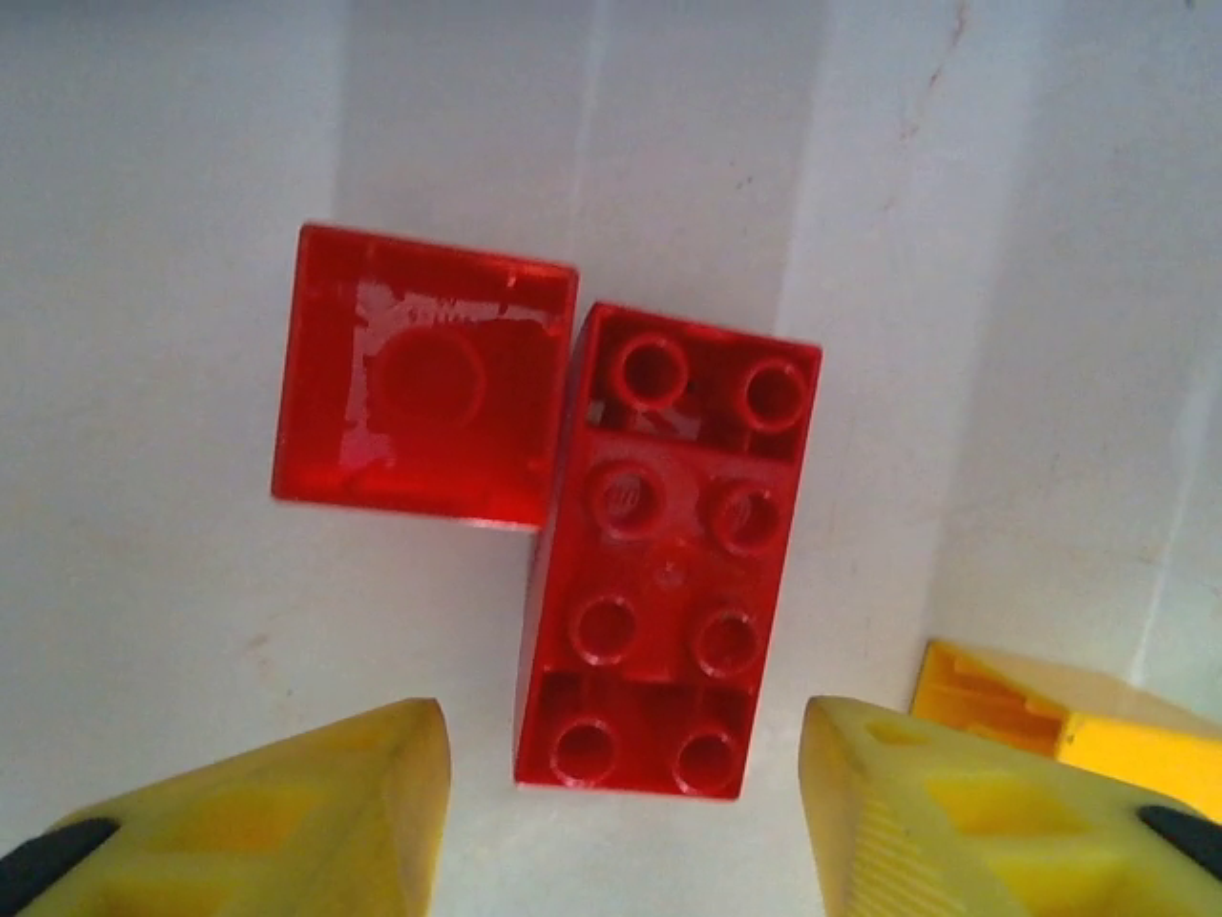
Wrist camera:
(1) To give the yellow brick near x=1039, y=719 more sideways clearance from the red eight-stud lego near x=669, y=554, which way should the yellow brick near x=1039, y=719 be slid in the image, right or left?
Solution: Right
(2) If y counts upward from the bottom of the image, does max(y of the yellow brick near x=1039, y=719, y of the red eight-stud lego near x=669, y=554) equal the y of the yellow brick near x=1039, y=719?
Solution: No
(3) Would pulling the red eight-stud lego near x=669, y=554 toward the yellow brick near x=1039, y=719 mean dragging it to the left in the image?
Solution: No
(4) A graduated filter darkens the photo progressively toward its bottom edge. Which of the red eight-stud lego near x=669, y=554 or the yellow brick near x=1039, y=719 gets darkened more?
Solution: The yellow brick
